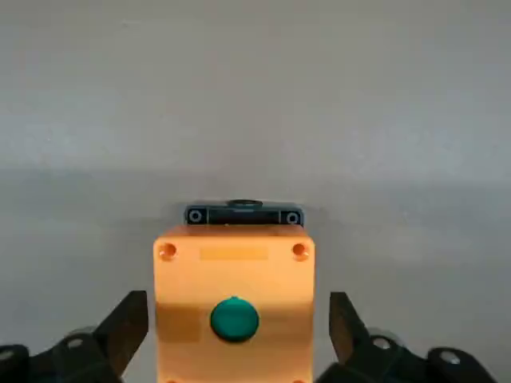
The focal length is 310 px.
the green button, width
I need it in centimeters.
2.1 cm.

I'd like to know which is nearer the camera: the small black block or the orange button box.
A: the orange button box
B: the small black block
A

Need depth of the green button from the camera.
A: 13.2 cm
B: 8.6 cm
A

